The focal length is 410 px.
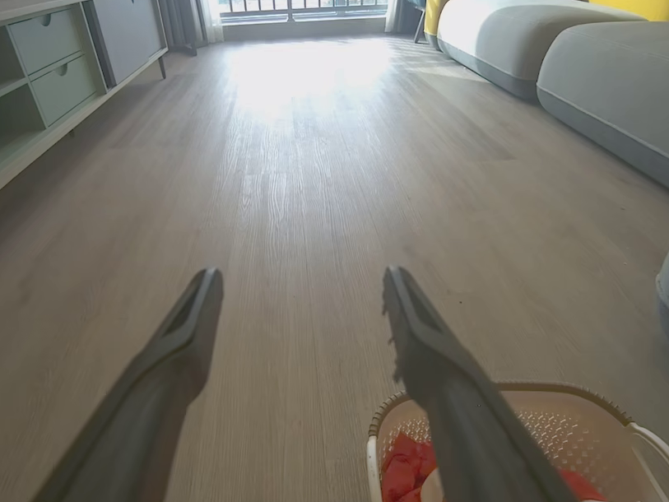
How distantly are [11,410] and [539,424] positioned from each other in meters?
0.808

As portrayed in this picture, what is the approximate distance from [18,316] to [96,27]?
3.834 feet

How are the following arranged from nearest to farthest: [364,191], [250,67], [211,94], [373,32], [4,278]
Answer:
[4,278]
[364,191]
[211,94]
[250,67]
[373,32]

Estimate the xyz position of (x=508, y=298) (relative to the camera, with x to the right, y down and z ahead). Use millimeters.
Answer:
(350, 95, 834)

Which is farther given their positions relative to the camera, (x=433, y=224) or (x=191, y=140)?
(x=191, y=140)

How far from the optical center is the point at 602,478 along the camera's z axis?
486 mm

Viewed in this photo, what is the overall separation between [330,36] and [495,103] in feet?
6.542

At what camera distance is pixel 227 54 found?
2810mm

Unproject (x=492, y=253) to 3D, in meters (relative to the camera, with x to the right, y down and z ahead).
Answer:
(0.363, 0.006, 0.949)

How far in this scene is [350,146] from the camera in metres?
1.457

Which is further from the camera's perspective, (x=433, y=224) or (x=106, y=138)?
(x=106, y=138)

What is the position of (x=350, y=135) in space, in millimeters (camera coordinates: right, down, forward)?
(57, -450, 1547)

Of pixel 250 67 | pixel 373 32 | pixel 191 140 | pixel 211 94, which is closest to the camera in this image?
pixel 191 140

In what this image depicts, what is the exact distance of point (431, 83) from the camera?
2051mm

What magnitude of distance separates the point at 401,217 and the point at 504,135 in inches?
27.84

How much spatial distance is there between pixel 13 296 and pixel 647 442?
3.740 feet

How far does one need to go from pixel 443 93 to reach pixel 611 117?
82.6 centimetres

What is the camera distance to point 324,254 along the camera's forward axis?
960mm

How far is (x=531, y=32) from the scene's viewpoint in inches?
63.39

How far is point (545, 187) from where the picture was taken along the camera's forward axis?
3.884ft

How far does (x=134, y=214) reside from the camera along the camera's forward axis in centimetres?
111.9

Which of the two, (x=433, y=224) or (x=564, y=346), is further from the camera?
(x=433, y=224)

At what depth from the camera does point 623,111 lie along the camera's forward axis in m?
1.199
